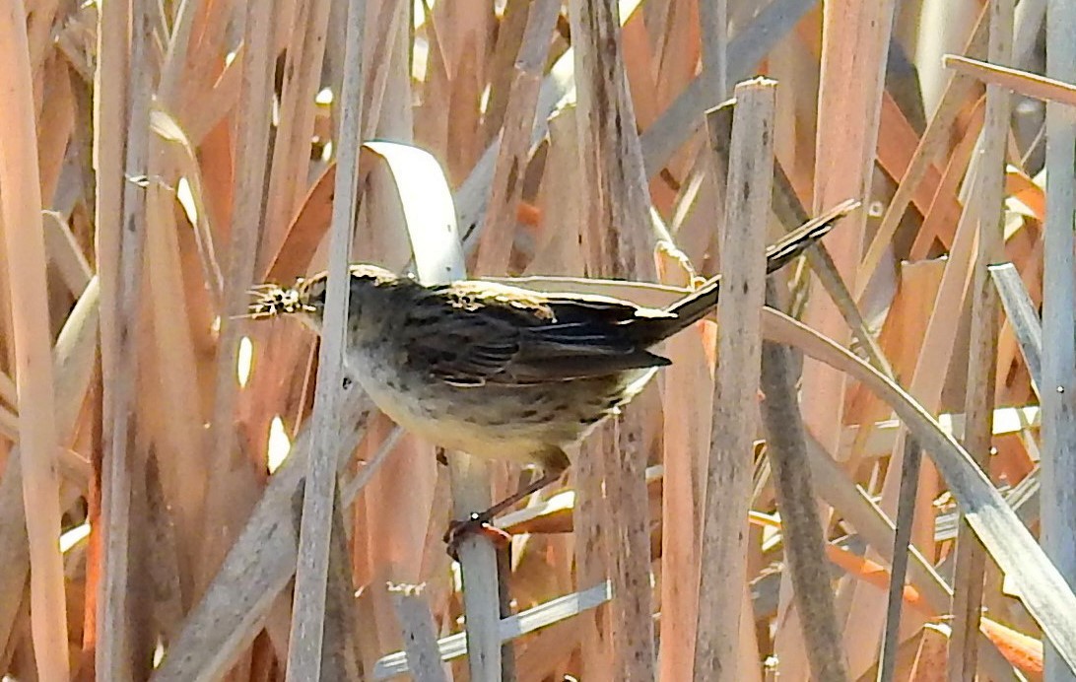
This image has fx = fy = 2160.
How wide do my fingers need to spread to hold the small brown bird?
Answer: 53 mm
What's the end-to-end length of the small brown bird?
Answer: 148 mm
